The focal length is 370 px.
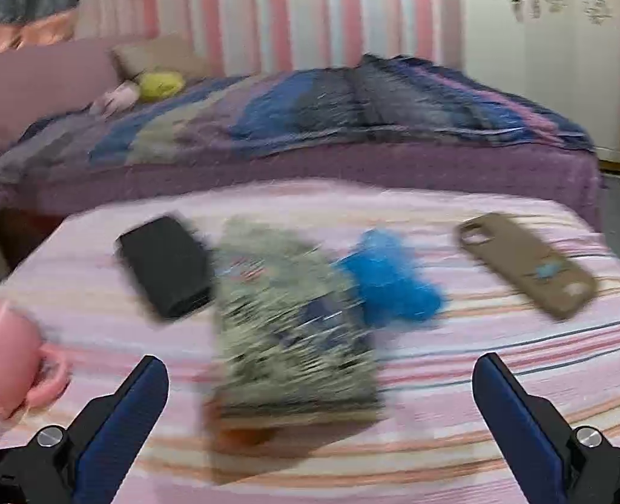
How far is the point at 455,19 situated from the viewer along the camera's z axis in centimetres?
190.8

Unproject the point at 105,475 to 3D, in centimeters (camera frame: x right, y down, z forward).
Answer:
(-4.7, 5.0, 6.4)

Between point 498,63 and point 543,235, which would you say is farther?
point 498,63

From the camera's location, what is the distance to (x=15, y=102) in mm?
1227

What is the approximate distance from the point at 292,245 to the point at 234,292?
3.71 inches

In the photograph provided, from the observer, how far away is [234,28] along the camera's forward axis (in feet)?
7.901

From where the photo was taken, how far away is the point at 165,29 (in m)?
2.420

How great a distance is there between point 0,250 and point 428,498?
5.274ft

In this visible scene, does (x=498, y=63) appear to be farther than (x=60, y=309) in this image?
Yes

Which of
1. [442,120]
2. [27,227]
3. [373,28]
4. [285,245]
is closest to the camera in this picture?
[285,245]

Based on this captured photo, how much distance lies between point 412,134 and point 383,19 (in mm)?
2047

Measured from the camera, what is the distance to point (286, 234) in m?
0.309

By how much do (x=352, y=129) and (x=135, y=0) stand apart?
271.2 cm

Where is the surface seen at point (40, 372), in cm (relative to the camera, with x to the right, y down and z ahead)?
(-21.9, 9.7, 23.5)

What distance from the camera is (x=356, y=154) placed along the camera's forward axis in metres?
0.835

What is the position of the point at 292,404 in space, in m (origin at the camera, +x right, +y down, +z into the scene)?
(-0.009, 0.079, 0.182)

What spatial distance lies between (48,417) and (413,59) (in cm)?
275.7

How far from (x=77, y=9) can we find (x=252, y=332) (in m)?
2.386

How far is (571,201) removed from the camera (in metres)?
0.789

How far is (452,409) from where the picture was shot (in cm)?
19.9

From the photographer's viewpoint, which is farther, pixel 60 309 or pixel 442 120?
pixel 442 120

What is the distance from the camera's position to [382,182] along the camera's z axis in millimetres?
859

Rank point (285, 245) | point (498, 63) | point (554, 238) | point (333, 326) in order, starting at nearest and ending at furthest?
point (333, 326)
point (285, 245)
point (554, 238)
point (498, 63)
